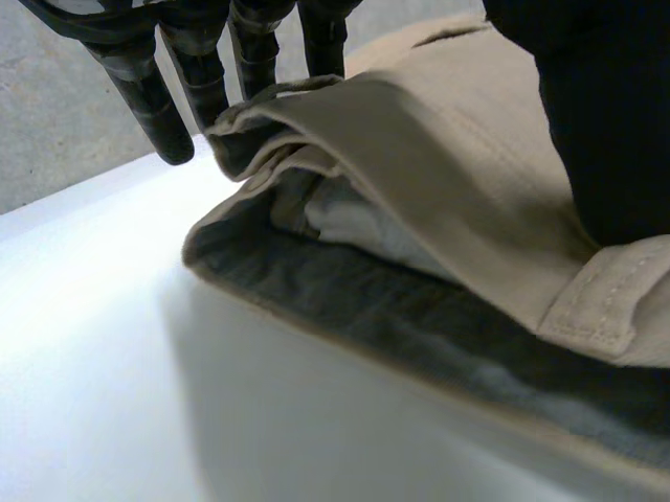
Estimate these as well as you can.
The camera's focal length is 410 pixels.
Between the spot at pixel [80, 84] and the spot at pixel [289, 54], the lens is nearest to the spot at pixel [80, 84].
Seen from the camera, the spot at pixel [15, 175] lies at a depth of 0.483 metres.
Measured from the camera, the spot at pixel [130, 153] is 0.535 metres away.
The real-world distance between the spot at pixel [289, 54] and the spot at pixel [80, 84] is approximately 0.277 metres.
